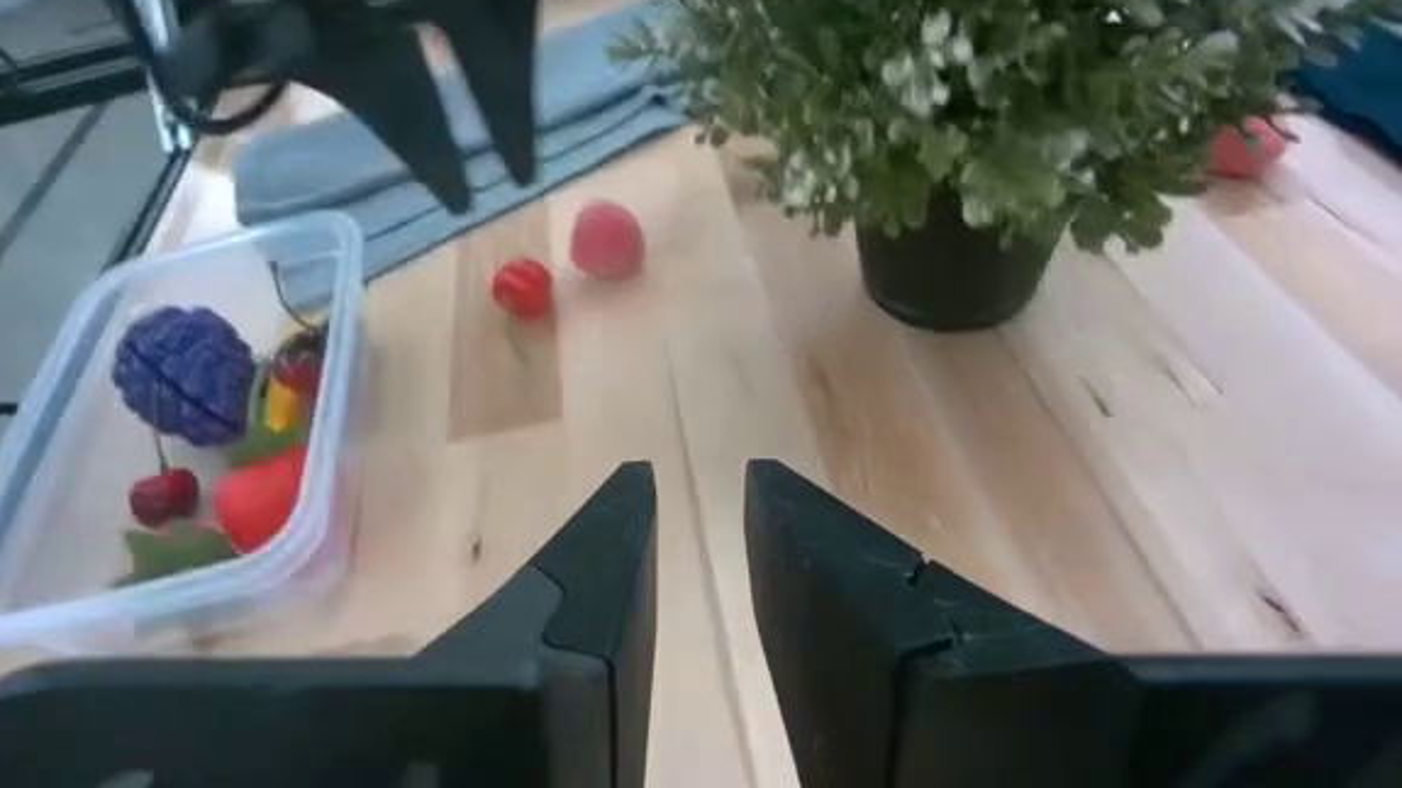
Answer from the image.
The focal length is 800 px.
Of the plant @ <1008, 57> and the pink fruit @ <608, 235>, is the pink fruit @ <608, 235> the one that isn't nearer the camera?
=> Yes
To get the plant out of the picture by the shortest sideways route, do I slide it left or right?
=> Right
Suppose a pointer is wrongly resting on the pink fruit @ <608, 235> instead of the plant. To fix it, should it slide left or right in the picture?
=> Right
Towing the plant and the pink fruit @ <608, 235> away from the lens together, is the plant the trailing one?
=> Yes
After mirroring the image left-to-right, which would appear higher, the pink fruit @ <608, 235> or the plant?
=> The plant
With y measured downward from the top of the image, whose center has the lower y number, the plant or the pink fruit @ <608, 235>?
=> The plant
